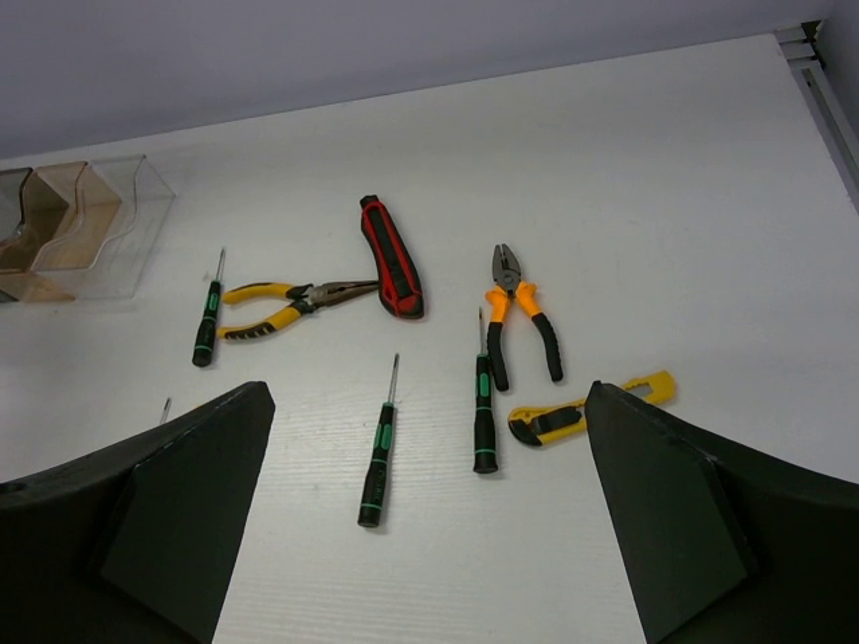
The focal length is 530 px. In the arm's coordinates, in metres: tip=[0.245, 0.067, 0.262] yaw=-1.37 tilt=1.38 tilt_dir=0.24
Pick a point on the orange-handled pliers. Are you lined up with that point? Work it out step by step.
Orange-handled pliers: at (506, 271)
Where the gripper would land if lowered straight down: (511, 532)
Error right in the image ≈ 0.014 m
Error up in the image ≈ 0.215 m
Image right, in the arm's axes = (cos(yaw), sin(yaw)) = (cos(-1.37), sin(-1.37)) = (0.199, -0.980)
Image up, in the arm's axes = (-sin(yaw), cos(yaw)) = (0.980, 0.199)
Move = error right * image right + error up * image up = 0.014 * (0.199, -0.980) + 0.215 * (0.980, 0.199) = (0.213, 0.029) m
Target = tip + move = (0.245, 0.067) + (0.213, 0.029) = (0.458, 0.096) m
Distance to move = sqrt(0.213^2 + 0.029^2) = 0.215 m
Lined up (within 0.02 m)? 0.215 >= 0.02, so no
